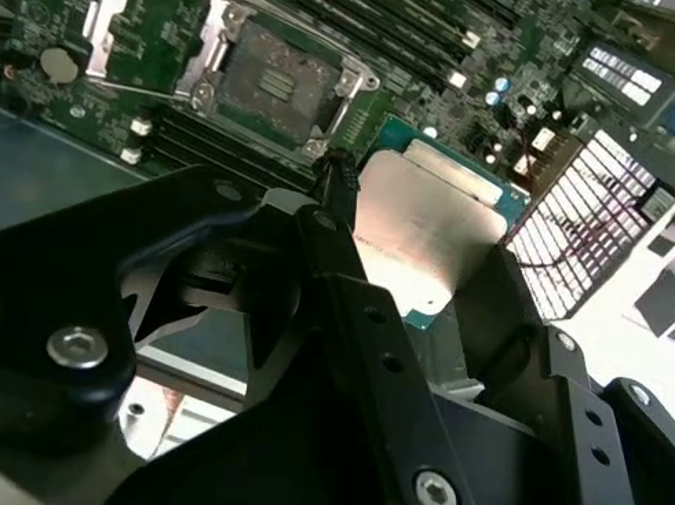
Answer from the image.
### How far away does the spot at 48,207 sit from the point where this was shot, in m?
0.292 metres from the camera.

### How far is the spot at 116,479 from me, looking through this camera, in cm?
Around 6.6 centimetres.

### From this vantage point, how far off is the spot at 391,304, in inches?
Around 3.7 inches.

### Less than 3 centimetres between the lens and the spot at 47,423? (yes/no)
No

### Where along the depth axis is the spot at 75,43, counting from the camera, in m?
Somewhere near 0.323 metres.

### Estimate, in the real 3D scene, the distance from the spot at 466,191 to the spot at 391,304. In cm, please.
That's roughly 6.2 centimetres.

